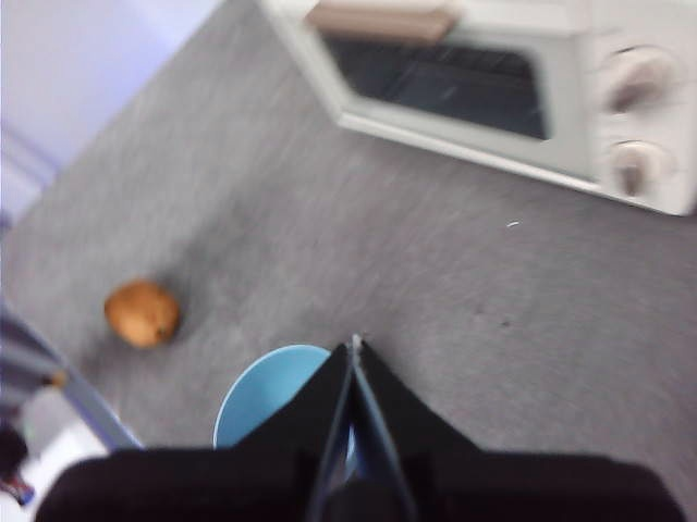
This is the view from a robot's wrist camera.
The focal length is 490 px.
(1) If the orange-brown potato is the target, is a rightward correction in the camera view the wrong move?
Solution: Yes.
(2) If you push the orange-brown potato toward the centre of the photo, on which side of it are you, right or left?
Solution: Left.
